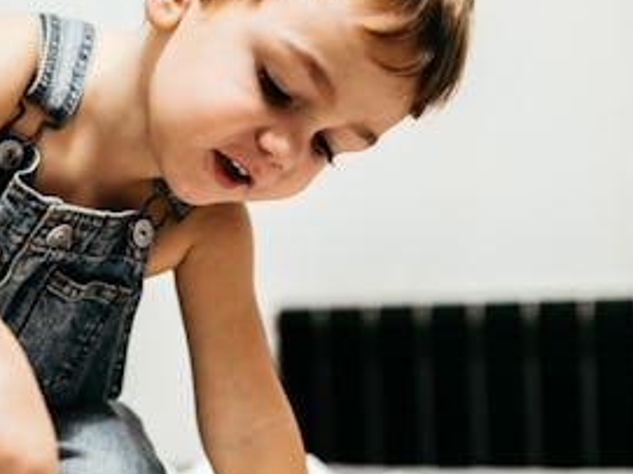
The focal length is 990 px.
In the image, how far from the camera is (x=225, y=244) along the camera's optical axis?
89 cm

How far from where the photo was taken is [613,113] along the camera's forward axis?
214cm

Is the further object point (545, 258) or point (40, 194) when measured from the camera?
point (545, 258)

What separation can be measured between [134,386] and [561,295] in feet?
4.06

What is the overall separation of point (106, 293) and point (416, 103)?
0.31m

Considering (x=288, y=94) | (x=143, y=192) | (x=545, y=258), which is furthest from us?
(x=545, y=258)

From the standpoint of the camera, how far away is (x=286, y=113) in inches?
27.1

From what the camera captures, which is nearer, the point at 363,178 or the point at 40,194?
the point at 40,194

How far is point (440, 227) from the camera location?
7.22ft

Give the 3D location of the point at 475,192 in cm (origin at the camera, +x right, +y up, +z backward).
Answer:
(33, 9, -218)

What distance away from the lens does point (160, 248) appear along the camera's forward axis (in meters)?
0.86

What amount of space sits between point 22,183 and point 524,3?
1.60 metres

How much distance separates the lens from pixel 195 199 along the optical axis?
748 millimetres

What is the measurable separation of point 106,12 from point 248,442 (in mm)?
1064

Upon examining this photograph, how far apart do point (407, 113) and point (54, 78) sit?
0.28 meters

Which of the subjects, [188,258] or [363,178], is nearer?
[188,258]

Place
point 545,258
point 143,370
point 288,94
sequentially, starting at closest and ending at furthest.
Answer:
point 288,94 → point 143,370 → point 545,258

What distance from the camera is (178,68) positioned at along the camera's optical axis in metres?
0.72

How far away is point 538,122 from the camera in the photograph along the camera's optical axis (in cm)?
216

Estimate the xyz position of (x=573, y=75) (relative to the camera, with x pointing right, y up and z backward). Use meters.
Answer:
(0.52, 0.33, -2.15)

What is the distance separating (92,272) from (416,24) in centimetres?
34

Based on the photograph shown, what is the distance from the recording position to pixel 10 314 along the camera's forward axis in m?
0.81

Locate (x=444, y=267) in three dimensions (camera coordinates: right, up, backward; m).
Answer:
(0.27, -0.07, -2.21)
